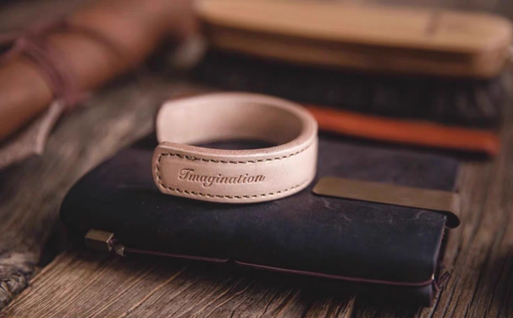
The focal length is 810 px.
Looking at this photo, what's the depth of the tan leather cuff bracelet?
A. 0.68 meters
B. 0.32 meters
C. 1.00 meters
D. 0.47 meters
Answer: B. 0.32 meters
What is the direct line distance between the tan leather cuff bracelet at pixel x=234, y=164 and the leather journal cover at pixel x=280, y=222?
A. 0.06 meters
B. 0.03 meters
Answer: B. 0.03 meters
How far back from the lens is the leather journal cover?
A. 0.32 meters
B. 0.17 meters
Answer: A. 0.32 meters
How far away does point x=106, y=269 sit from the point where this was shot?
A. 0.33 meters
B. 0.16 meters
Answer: A. 0.33 meters
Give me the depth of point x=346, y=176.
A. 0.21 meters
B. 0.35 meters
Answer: B. 0.35 meters
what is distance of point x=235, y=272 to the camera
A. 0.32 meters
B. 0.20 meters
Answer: A. 0.32 meters
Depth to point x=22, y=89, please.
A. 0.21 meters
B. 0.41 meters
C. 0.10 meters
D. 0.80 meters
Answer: B. 0.41 meters
